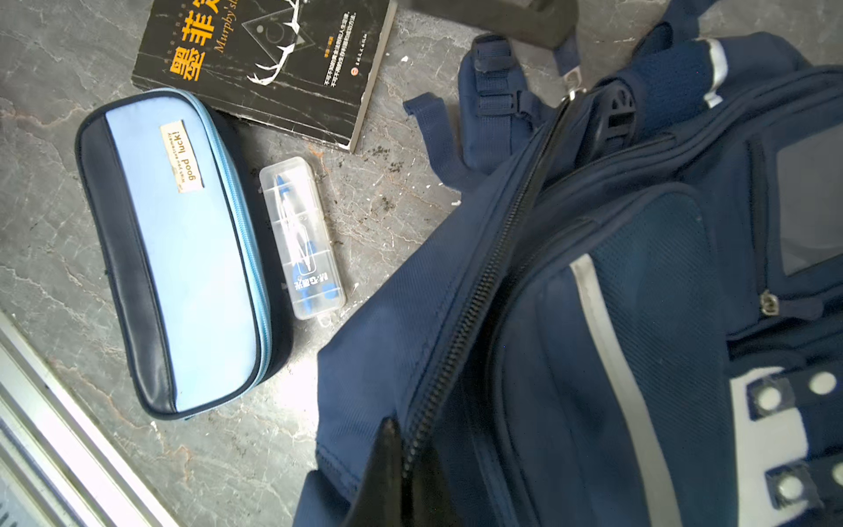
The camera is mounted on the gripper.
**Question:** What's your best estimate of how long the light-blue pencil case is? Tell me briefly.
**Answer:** Approximately 233 mm.

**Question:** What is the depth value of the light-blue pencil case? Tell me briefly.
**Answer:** Somewhere near 229 mm.

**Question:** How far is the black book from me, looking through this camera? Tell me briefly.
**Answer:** Looks like 258 mm.

